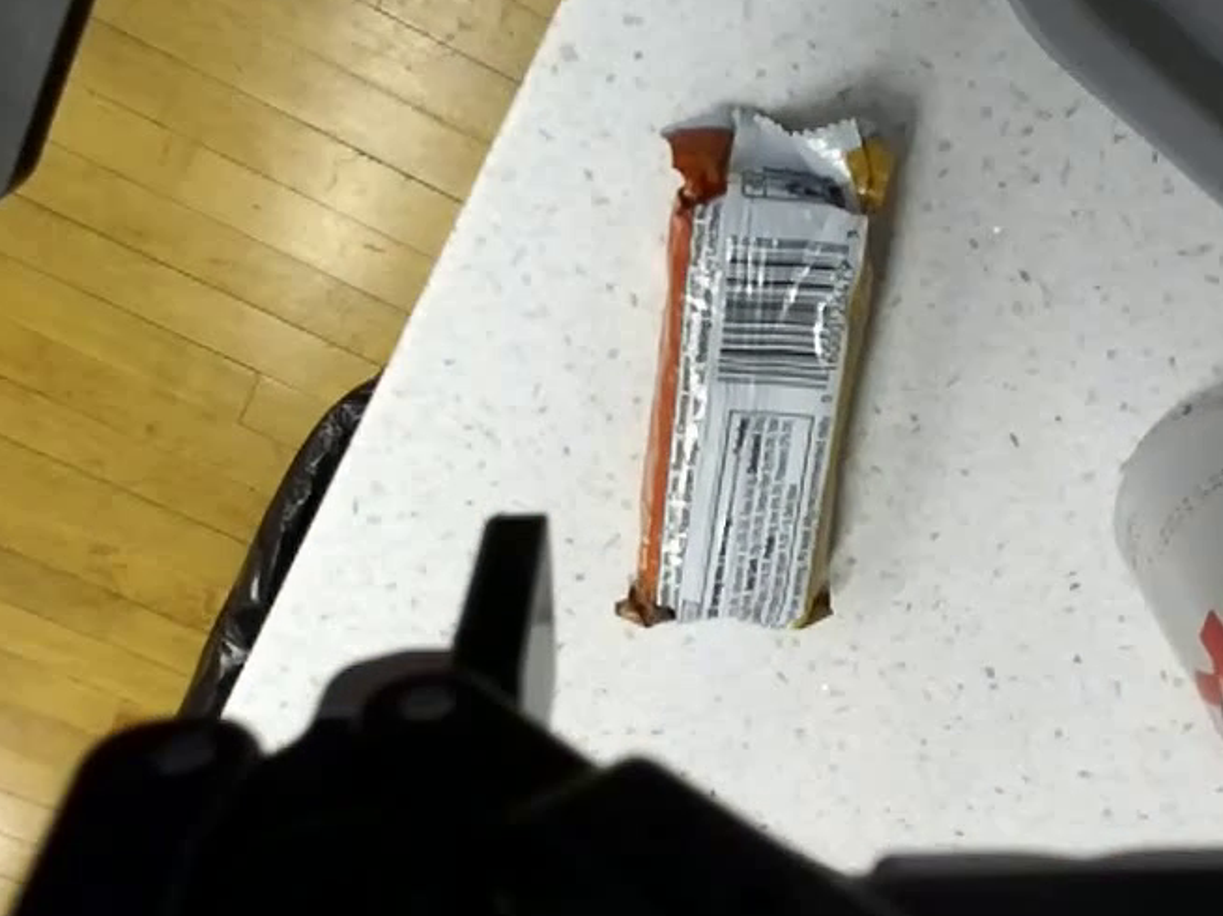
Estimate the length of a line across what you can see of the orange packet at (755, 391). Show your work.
True size ≈ 11.1 cm
Edges: (734, 618), (782, 118)
Size in the image = sqrt((782 - 734)^2 + (618 - 118)^2) = 502 px
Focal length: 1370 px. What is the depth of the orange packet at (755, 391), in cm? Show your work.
Depth = focal length * true size / size in the image = 1370 * 11.1 / 502 = 30.3 cm
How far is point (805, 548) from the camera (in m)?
0.30
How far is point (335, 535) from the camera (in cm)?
33.1
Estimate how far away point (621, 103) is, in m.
0.29
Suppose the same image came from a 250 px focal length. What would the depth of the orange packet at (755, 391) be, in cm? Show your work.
Depth = focal length * true size / size in the image = 250 * 11.1 / 502 = 5.5 cm
